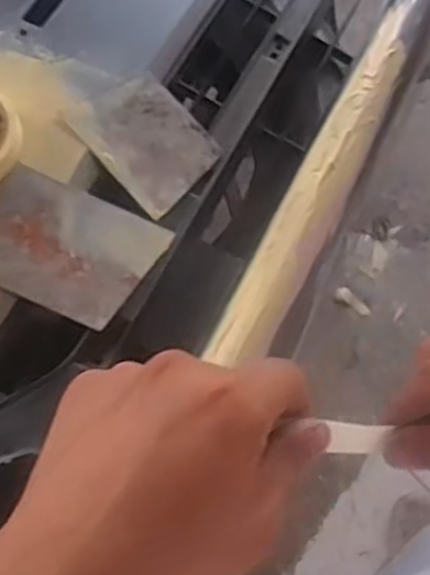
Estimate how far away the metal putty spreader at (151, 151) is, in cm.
63.4
